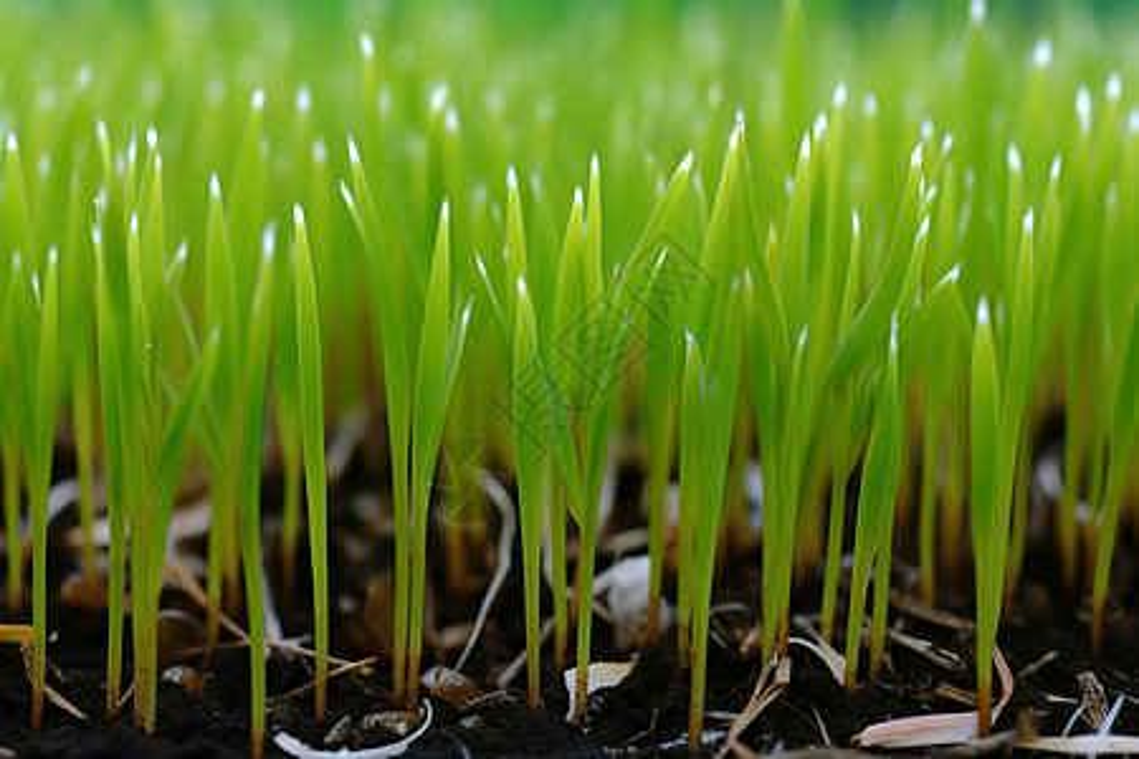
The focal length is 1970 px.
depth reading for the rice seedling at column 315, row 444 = 27.8 cm
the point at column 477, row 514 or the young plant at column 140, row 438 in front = the young plant at column 140, row 438
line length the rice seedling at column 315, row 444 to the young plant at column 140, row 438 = 2.5 cm
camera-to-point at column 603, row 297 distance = 28.8 cm
